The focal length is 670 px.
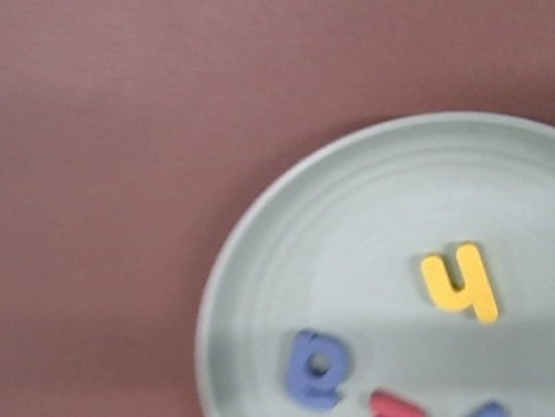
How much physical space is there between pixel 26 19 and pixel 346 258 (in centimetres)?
15.1

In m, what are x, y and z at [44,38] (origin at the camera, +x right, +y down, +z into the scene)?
(-0.087, -0.063, 0.279)

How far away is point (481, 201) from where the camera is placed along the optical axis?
0.837 ft

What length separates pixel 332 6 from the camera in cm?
25.7

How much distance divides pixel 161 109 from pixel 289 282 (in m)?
0.084

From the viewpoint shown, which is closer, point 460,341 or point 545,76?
point 545,76

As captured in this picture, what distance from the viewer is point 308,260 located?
0.272 m

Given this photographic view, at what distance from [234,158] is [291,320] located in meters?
0.070

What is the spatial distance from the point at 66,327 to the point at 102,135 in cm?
8.6

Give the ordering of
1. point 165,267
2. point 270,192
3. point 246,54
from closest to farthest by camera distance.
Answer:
1. point 270,192
2. point 246,54
3. point 165,267

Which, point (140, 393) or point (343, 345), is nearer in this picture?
point (343, 345)

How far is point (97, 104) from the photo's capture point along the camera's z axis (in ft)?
0.919

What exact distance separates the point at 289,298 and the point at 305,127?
0.069m

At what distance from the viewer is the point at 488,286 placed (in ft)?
0.837

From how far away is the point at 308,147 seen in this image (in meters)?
0.268

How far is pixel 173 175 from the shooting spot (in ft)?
0.920

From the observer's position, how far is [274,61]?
26.5 cm

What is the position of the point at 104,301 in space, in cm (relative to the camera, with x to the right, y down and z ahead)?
(-7.3, 4.0, 29.7)

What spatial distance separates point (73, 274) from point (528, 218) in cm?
19.0

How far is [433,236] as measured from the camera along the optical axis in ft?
0.859

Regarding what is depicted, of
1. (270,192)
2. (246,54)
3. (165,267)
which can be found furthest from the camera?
(165,267)

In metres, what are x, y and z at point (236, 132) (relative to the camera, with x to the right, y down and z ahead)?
(-0.015, -0.029, 0.272)
